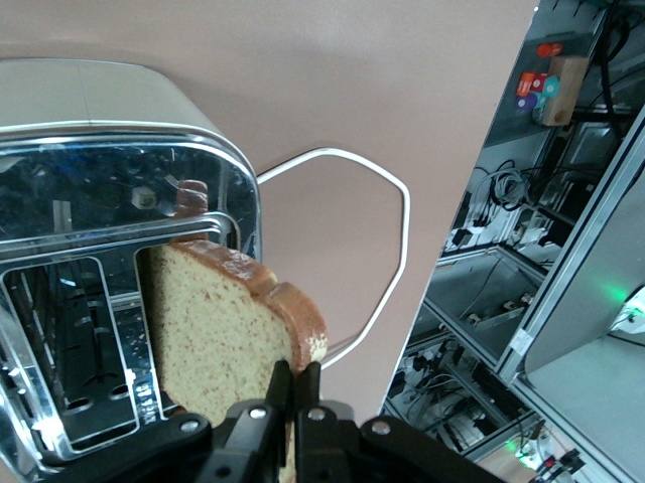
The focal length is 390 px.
Measured in 3D, the distance from the surface at x=447, y=320 to the bread at x=227, y=337 is 152 centimetres.
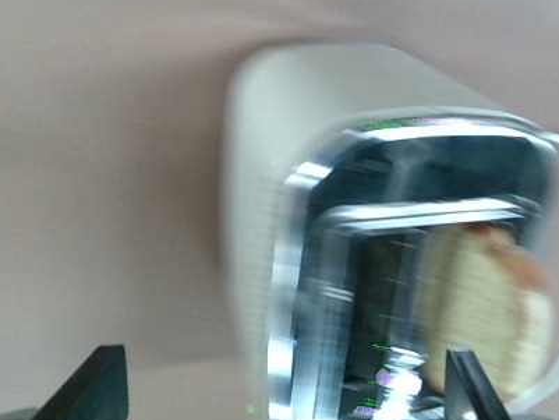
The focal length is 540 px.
Measured in 3D, the distance from the surface at x=297, y=85 to the bread at x=492, y=309 is 16 centimetres.
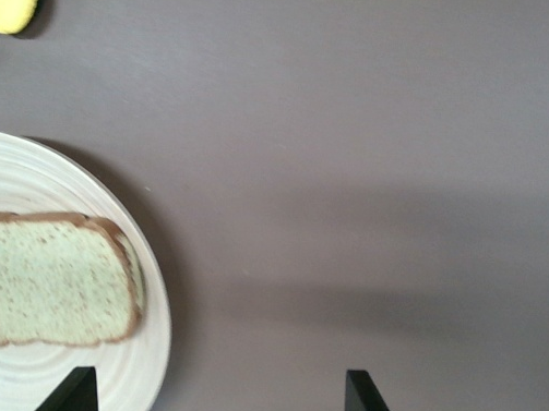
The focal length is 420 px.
Measured in 3D, the distance from the surface at x=408, y=4 to the surface at x=294, y=112 is 11 centimetres.
